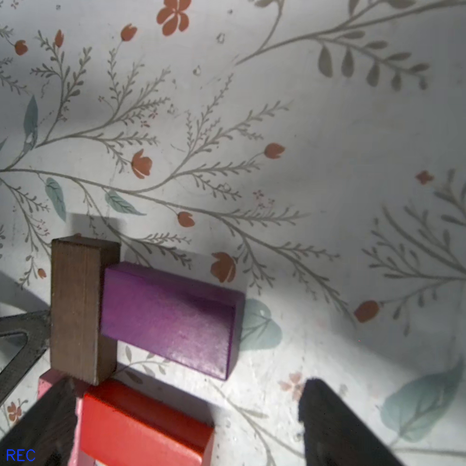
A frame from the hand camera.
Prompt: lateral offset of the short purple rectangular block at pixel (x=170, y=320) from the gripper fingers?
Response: 0.4 inches left

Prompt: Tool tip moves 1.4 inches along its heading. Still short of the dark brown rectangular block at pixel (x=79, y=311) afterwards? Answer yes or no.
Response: yes

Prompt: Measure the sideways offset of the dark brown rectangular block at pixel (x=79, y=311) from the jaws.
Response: 2.1 inches left

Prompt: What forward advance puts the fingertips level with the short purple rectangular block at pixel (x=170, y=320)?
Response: 1.3 inches

